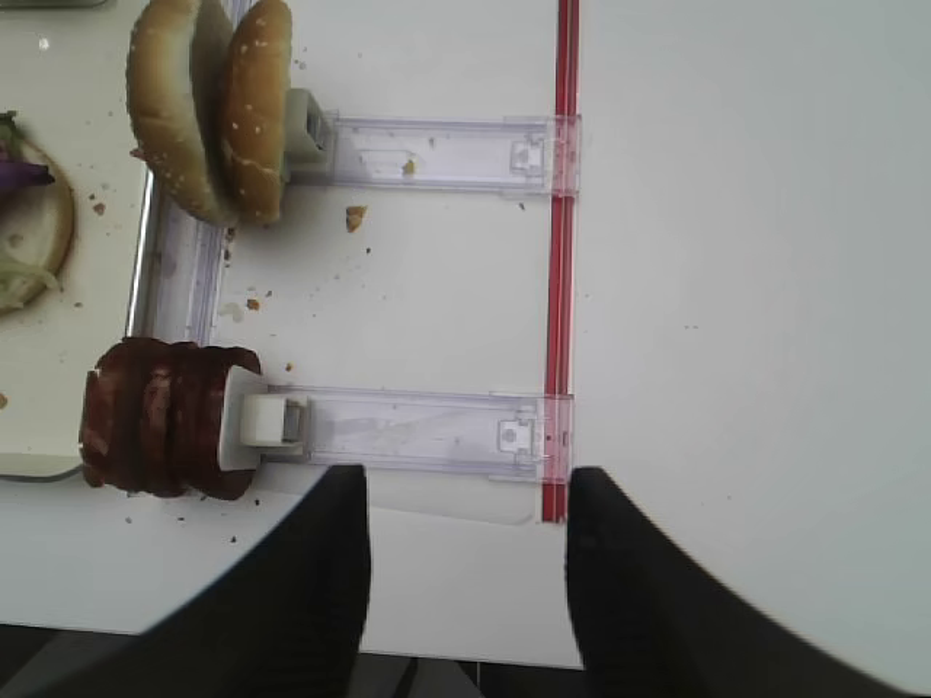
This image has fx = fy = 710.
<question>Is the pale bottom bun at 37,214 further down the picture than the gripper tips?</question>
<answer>No.</answer>
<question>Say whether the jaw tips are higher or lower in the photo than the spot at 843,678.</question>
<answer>In the photo, the jaw tips appear higher than the spot at 843,678.</answer>
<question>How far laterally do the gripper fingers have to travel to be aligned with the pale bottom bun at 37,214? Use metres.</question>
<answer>0.19 metres to the left.</answer>
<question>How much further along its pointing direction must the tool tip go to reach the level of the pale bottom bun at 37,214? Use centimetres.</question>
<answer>It's 22 centimetres.</answer>
